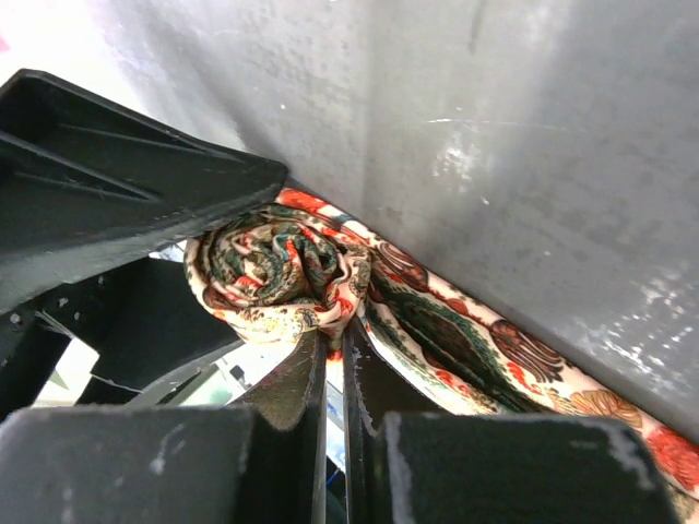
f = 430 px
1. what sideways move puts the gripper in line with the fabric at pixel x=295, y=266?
Left by 12 mm
